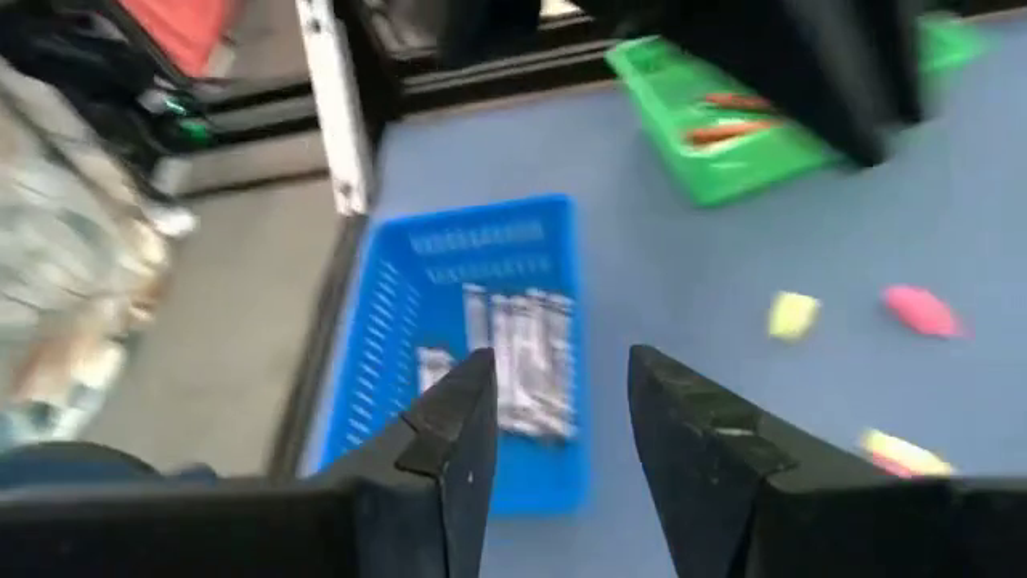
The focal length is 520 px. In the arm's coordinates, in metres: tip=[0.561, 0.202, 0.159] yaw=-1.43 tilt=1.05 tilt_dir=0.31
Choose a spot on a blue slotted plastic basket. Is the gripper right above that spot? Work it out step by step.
Blue slotted plastic basket: at (498, 248)
Where the gripper would land: (637, 537)
Error right in the image: about -0.054 m
Error up in the image: about 0.146 m
Image right, in the arm's axes = (cos(yaw), sin(yaw)) = (cos(-1.43), sin(-1.43)) = (0.140, -0.990)
Image up, in the arm's axes = (-sin(yaw), cos(yaw)) = (0.990, 0.140)
Move = error right * image right + error up * image up = -0.054 * (0.140, -0.990) + 0.146 * (0.990, 0.140) = (0.137, 0.074) m
New position = tip + move = (0.561, 0.202) + (0.137, 0.074) = (0.698, 0.276) m
Length of the move = sqrt(0.137^2 + 0.074^2) = 0.156 m
Lined up (within 0.02 m)? 0.156 >= 0.02, so no
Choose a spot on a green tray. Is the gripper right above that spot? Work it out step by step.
Green tray: at (722, 170)
Where the gripper would land: (637, 537)
Error right in the image: about 0.074 m
Error up in the image: about 0.171 m
Image right, in the arm's axes = (cos(yaw), sin(yaw)) = (cos(-1.43), sin(-1.43)) = (0.140, -0.990)
Image up, in the arm's axes = (-sin(yaw), cos(yaw)) = (0.990, 0.140)
Move = error right * image right + error up * image up = 0.074 * (0.140, -0.990) + 0.171 * (0.990, 0.140) = (0.180, -0.049) m
New position = tip + move = (0.561, 0.202) + (0.180, -0.049) = (0.741, 0.153) m
Length of the move = sqrt(0.180^2 + (-0.049)^2) = 0.187 m
Lined up (within 0.02 m)? 0.187 >= 0.02, so no
